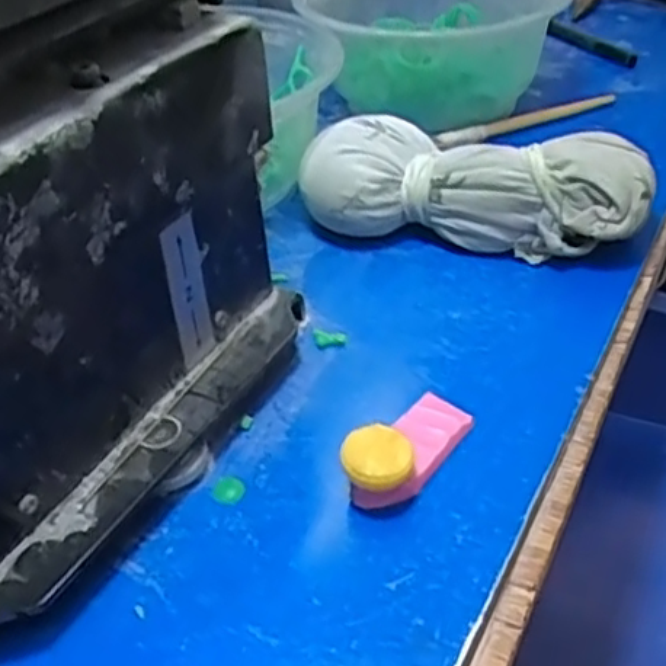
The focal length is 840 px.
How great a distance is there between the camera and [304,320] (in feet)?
1.022

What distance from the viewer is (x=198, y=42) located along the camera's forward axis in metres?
0.228

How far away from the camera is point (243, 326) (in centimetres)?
29.0

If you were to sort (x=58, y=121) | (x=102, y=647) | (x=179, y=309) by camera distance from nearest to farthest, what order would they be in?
(x=58, y=121), (x=102, y=647), (x=179, y=309)

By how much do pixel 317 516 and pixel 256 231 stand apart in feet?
0.320

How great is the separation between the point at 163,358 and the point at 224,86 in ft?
0.270

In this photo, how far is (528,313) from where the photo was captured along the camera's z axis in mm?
306

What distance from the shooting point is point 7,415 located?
0.683ft

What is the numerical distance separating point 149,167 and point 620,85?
318 millimetres

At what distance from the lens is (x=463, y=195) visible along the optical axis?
0.321m

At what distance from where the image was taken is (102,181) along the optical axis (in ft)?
0.679

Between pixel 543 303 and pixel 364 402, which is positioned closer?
pixel 364 402

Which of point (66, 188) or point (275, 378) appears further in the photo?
point (275, 378)

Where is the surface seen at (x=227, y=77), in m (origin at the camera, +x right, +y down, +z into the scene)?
(-0.030, -0.072, 0.240)

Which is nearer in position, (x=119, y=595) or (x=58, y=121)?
(x=58, y=121)

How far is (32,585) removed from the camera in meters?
0.214

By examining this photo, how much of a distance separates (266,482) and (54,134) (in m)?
0.117

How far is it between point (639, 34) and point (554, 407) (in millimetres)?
334

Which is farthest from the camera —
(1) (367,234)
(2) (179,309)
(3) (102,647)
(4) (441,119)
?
(4) (441,119)

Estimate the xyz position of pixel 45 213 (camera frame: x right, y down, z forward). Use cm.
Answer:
(-6.5, -2.7, 19.5)

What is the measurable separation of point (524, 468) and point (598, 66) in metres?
0.307

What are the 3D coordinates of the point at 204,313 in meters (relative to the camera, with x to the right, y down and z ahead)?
(-0.041, -0.006, 0.269)

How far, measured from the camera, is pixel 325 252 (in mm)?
346
